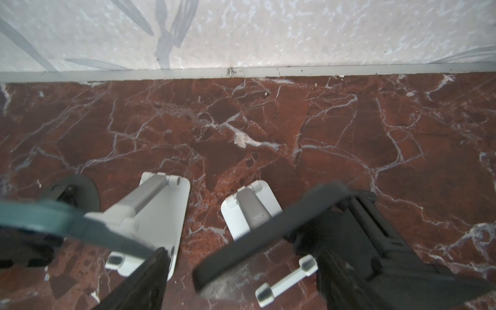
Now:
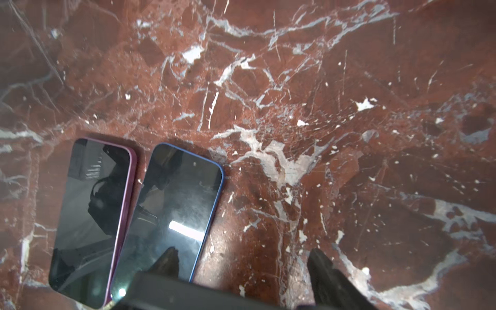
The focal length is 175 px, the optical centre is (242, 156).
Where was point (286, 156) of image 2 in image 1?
out of view
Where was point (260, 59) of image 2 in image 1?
out of view
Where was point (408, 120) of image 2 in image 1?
out of view
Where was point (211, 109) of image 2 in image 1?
out of view
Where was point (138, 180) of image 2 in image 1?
out of view
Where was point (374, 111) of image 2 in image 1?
out of view
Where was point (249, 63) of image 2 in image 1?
out of view
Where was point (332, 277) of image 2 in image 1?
on the gripper
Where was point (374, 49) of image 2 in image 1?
out of view
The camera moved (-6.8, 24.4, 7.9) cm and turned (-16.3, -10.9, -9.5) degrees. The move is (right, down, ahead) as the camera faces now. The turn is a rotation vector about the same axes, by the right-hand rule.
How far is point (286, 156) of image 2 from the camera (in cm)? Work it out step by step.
Same point in image 1: out of view, so can't triangulate
Estimated depth: about 14.9 cm
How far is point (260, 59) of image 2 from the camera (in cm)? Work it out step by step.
Same point in image 1: out of view, so can't triangulate
Estimated depth: about 15.7 cm
